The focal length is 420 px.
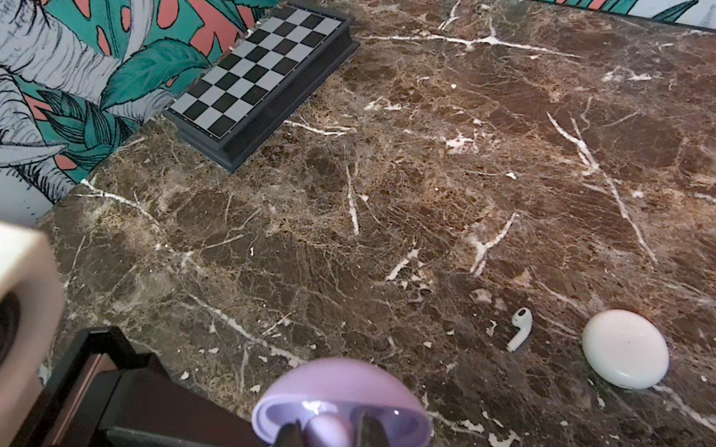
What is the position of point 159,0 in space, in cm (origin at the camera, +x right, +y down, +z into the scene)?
(-28.5, -29.8, 56.5)

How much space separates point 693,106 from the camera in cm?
42.2

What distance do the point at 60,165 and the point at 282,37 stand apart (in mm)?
348

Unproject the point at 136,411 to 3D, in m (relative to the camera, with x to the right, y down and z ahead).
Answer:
(-0.067, 0.053, 0.124)

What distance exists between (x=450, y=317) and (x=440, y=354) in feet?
0.100

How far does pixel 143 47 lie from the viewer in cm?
57.1

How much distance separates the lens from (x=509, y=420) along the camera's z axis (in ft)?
1.019

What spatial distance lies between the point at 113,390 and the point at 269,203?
332mm

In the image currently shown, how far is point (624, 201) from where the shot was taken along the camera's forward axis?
38.2cm

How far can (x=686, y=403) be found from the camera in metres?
0.301

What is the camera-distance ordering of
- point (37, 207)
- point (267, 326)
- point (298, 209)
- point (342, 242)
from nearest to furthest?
point (267, 326) < point (342, 242) < point (298, 209) < point (37, 207)

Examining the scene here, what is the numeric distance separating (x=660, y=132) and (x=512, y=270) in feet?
0.647

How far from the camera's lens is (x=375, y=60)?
0.546 meters

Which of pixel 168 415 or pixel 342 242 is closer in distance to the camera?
pixel 168 415

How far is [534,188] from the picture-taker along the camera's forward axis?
1.327 feet

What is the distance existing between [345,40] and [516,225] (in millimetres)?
324

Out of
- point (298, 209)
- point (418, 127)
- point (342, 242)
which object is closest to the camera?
point (342, 242)

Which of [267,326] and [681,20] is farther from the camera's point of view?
[681,20]

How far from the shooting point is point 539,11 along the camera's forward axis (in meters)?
0.535

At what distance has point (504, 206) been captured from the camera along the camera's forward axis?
39.9 centimetres

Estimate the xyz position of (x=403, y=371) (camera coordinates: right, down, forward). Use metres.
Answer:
(0.034, 0.108, 0.339)

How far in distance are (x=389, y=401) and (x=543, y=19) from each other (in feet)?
1.786
